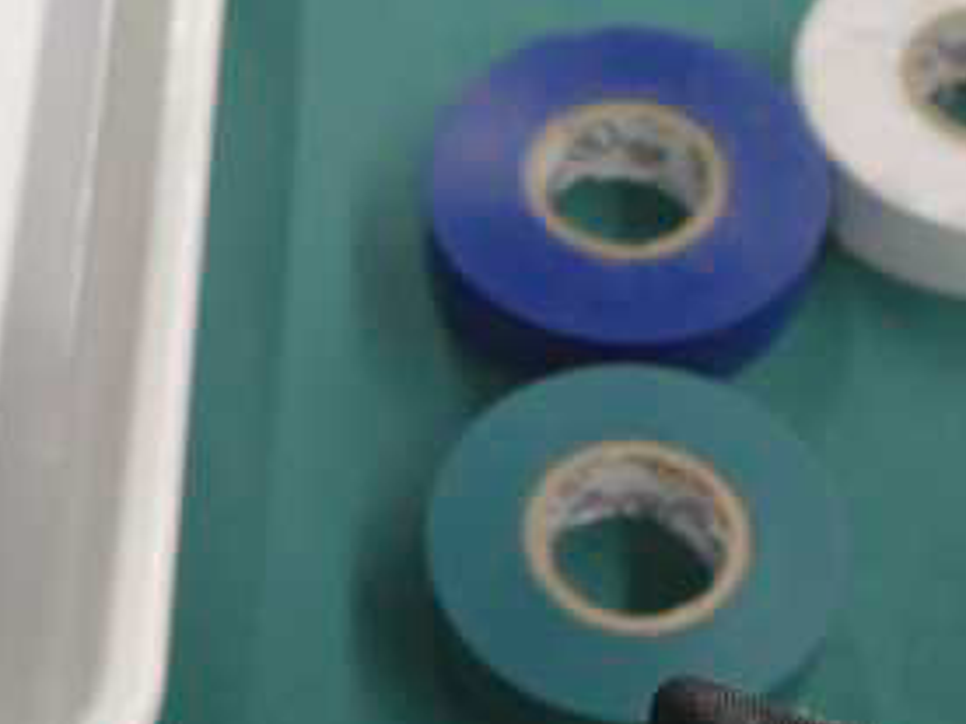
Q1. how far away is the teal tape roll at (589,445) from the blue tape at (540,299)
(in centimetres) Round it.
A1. Approximately 3cm.

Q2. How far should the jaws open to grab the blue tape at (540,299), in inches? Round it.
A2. Roughly 3in.

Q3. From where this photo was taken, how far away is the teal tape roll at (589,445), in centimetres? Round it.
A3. Estimated at 38cm.

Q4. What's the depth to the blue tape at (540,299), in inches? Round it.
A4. It's about 16in away.

